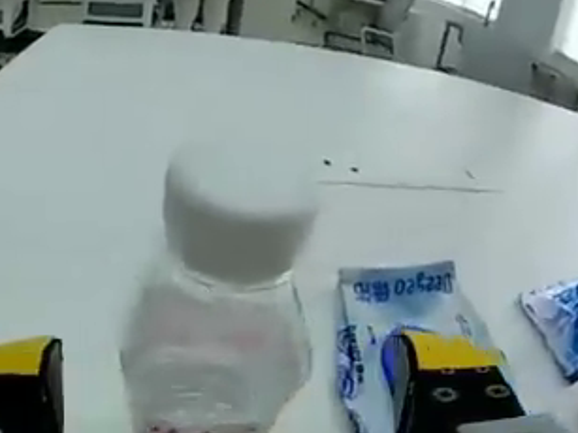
* **spatial distance the point at <138, 91> to the bottle at pixel <223, 322>:** 51.6 cm
* **est. distance the point at <91, 119> to the point at <560, 74>:** 281.3 cm
* **the point at <375, 19> depth from viewpoint:** 315.5 cm
* **range to the bottle at pixel <223, 322>:** 8.6 cm
* **the point at <138, 91> depth estimate:** 51.7 cm
* **the point at <91, 119> depth value:** 42.5 cm
* **farther from camera (the point at <138, 17> vs the point at <304, 145>):** the point at <138, 17>
* **measured depth of the point at <96, 409>:** 18.4 cm
